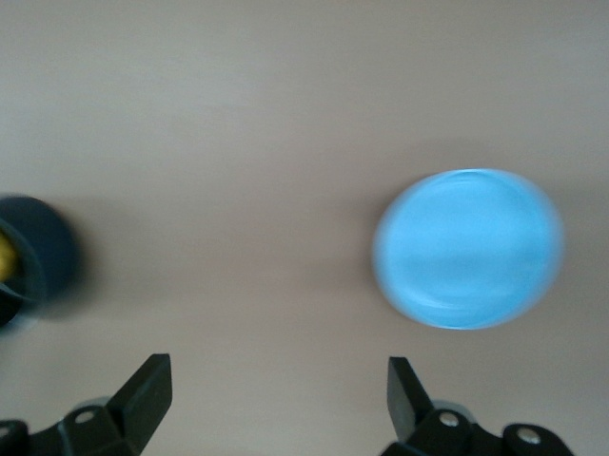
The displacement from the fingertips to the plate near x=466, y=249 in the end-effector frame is 0.213 m to the right, 0.001 m up and 0.294 m forward.
